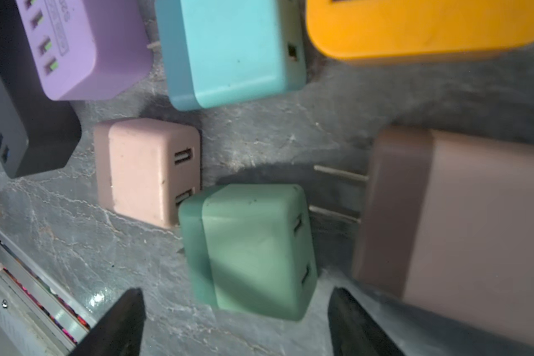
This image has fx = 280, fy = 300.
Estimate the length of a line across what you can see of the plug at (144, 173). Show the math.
True span ≈ 4.9 cm
Edges: (96, 173), (199, 173)
Span in pixels = 199 − 96 = 103 px
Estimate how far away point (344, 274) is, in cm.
10.8
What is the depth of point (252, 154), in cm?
12.0
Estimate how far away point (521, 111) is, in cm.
7.5
